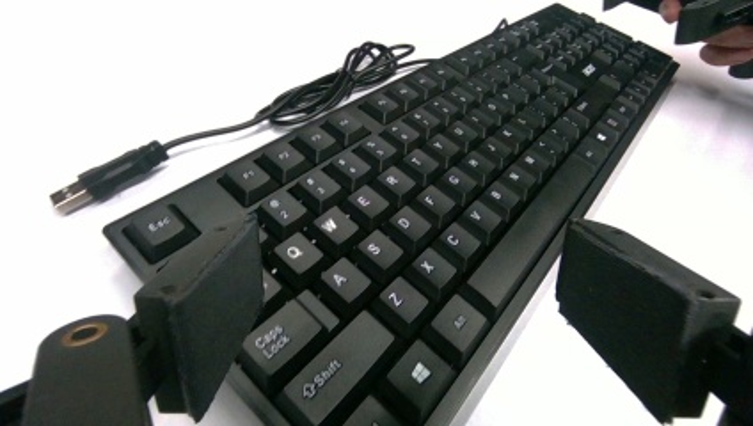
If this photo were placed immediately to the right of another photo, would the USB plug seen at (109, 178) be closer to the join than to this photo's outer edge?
yes
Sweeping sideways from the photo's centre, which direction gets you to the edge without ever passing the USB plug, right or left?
right
